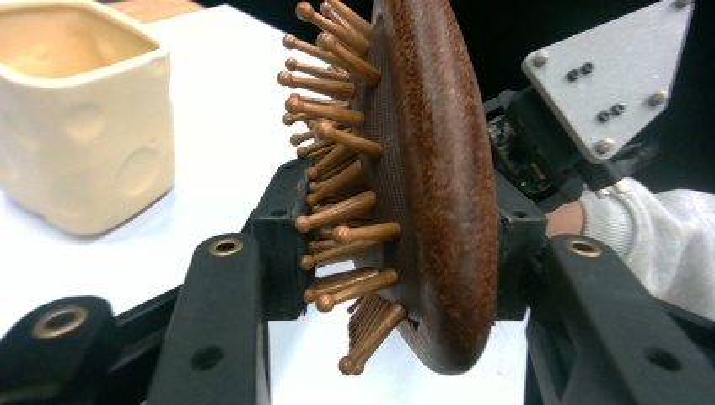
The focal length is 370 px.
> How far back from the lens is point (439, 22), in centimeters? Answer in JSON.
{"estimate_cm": 6.8}
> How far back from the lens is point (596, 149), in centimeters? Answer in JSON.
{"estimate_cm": 14.2}
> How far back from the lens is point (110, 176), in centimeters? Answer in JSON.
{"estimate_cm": 20.6}
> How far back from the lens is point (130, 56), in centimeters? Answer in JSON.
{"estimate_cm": 22.0}
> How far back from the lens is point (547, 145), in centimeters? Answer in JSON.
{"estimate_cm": 16.3}
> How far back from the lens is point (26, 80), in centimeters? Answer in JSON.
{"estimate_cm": 15.3}
